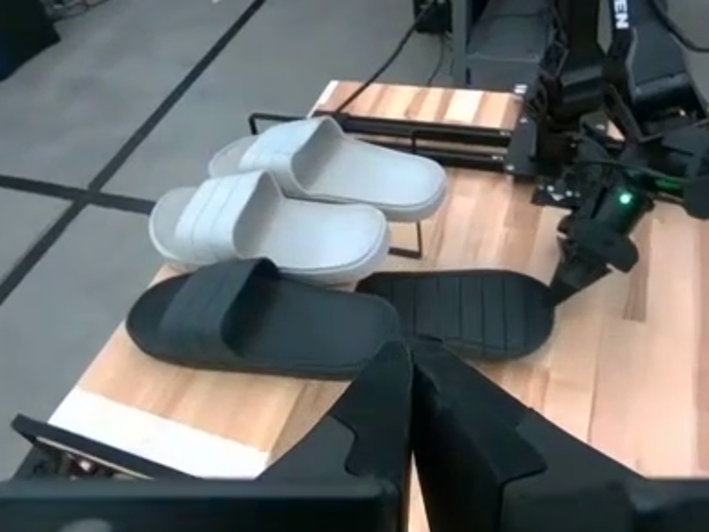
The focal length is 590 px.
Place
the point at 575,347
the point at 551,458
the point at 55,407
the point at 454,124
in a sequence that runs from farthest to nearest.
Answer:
the point at 55,407, the point at 454,124, the point at 575,347, the point at 551,458

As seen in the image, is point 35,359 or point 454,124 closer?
point 454,124

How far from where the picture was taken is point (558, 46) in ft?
2.229

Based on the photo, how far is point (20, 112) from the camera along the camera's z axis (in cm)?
284.8

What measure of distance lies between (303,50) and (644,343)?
100.56 inches

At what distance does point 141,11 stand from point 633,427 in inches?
142.13

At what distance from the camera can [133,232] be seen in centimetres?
215.2

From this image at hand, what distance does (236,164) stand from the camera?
61.6cm

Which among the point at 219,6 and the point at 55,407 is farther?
the point at 219,6

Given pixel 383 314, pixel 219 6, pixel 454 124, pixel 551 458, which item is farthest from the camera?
pixel 219 6

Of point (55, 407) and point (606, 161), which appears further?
point (55, 407)

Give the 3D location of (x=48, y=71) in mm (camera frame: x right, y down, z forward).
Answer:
(-1619, -1026, 3077)

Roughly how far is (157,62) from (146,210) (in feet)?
3.718

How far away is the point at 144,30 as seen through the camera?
10.625ft

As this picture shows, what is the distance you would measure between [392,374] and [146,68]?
3.222 m

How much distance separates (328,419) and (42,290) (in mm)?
2225

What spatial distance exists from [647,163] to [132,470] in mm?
519

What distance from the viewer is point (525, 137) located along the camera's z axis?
828 millimetres

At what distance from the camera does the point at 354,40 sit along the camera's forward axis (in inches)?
111.99

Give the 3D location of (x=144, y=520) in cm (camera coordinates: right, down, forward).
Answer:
(-1.3, 1.6, 3.6)

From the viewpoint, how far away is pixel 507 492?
0.057 meters

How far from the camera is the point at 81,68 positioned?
3.056 meters

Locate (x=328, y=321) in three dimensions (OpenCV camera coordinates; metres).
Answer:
(-0.021, 0.046, 0.489)
